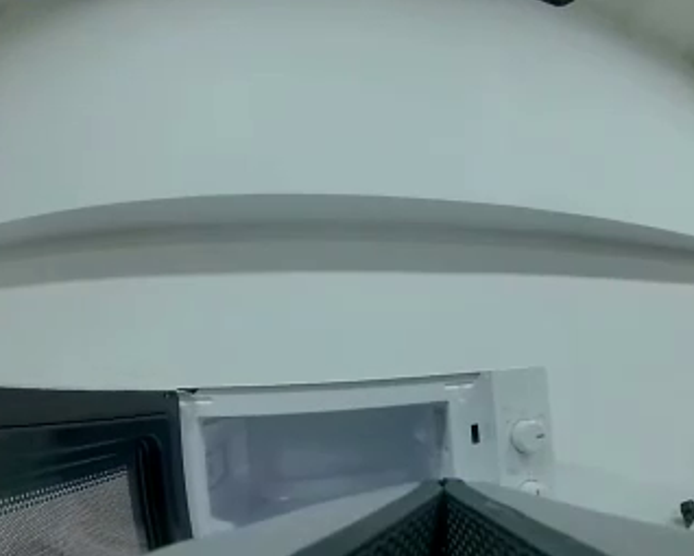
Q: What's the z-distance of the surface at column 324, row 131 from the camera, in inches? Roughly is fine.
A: The depth is 35 in.
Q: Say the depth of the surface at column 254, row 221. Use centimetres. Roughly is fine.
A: Maybe 95 cm.
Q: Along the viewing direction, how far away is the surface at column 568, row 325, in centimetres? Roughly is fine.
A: Around 88 cm.
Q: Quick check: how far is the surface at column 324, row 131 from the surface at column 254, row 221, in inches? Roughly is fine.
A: Straight line: 12 in.
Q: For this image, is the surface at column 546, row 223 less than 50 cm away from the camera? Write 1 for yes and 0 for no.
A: 0
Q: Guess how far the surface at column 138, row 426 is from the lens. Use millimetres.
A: 240 mm.
